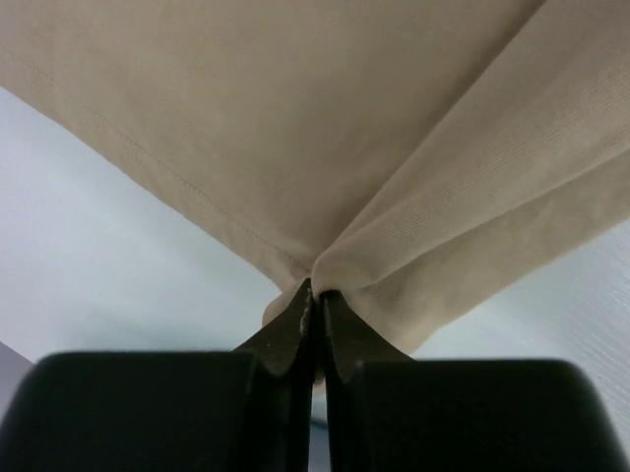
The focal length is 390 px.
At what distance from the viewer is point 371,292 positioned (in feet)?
0.486

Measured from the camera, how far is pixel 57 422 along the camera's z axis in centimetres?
3.1

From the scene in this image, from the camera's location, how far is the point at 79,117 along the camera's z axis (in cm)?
16.6

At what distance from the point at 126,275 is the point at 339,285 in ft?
0.506

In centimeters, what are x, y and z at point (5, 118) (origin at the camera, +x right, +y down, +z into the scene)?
(-15.2, -5.8, 18.4)

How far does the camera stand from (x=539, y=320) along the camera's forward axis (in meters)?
0.148

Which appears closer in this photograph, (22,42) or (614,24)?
(614,24)

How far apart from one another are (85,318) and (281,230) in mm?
204

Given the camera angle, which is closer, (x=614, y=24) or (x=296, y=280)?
(x=614, y=24)

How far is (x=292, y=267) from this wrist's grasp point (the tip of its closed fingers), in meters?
0.026

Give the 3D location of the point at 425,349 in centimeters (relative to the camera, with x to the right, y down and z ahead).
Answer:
(4.9, 5.2, 17.8)

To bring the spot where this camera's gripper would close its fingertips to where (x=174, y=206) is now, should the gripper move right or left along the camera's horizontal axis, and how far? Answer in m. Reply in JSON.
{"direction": "left", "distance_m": 0.066}

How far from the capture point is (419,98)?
0.115m

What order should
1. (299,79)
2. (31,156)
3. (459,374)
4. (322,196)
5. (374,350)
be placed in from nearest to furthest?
(459,374) → (374,350) → (299,79) → (322,196) → (31,156)

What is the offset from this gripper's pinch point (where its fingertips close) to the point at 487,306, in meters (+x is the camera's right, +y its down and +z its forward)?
(0.068, 0.009, 0.003)

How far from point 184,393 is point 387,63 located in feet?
0.354

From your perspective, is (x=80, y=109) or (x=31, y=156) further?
(x=31, y=156)

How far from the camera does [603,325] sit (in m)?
0.139

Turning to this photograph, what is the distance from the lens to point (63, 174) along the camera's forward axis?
0.194m

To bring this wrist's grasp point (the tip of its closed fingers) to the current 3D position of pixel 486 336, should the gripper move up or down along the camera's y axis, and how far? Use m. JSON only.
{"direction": "down", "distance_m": 0.023}

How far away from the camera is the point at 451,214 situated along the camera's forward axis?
118 mm

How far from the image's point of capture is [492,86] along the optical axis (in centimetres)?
10.4

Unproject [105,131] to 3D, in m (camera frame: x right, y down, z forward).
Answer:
(-0.093, -0.046, 0.166)

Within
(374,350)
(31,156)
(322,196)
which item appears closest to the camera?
(374,350)

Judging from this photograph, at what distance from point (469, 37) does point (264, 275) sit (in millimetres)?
129

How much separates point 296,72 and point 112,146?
0.318 feet

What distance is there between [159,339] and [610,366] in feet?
0.814
